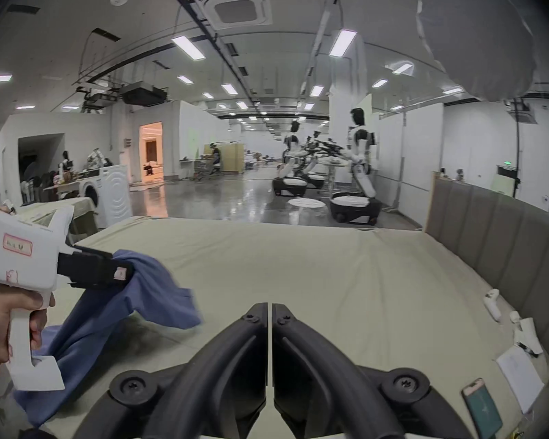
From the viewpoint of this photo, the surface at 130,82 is 477 cm away.
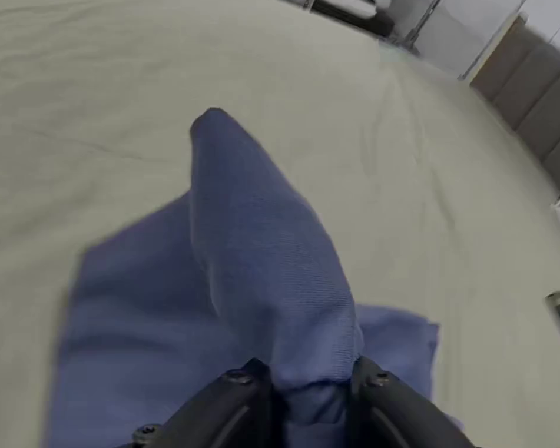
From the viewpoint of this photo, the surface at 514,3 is 178 cm away.
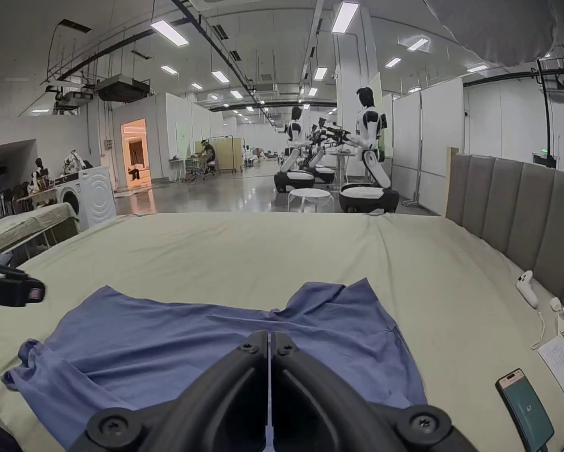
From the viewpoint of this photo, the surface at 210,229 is 85 cm away.
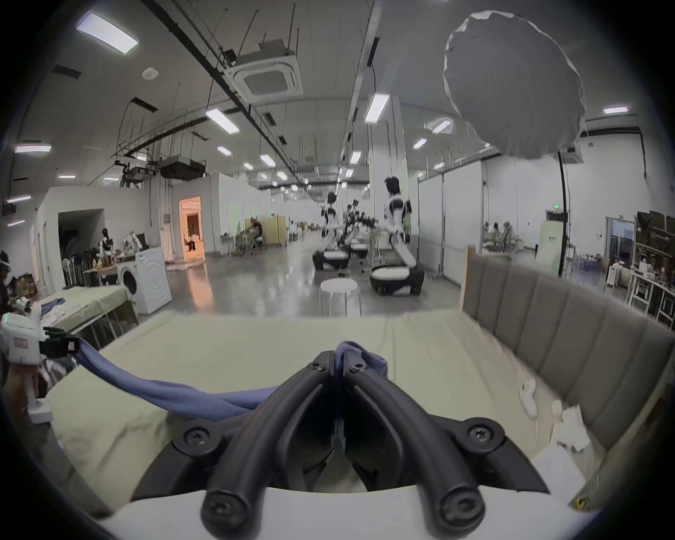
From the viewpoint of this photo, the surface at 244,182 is 727 cm away.
